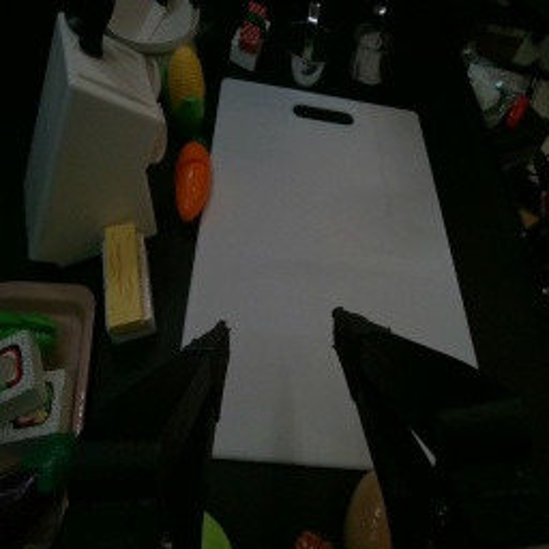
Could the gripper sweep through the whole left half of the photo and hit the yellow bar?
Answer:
Yes
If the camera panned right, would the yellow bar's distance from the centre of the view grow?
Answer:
Yes
